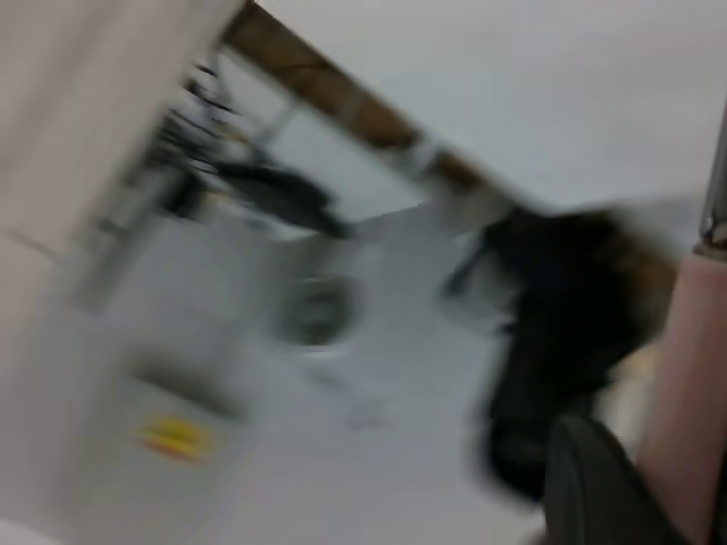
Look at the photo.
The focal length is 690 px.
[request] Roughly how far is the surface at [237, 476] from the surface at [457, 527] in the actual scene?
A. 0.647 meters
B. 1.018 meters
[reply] B.
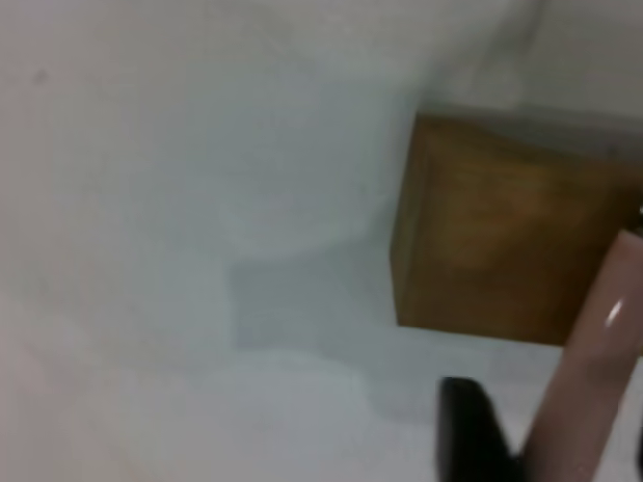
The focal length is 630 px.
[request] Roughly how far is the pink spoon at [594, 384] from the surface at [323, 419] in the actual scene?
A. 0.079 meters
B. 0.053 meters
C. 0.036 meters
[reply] A.
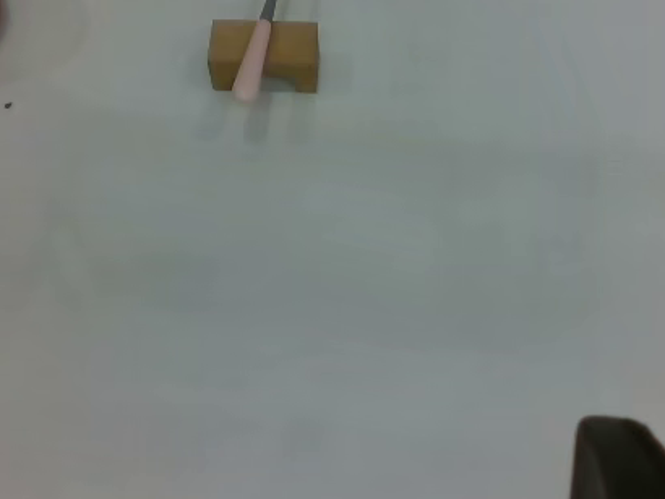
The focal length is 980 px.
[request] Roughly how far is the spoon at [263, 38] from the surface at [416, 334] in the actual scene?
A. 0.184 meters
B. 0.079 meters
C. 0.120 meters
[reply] A.
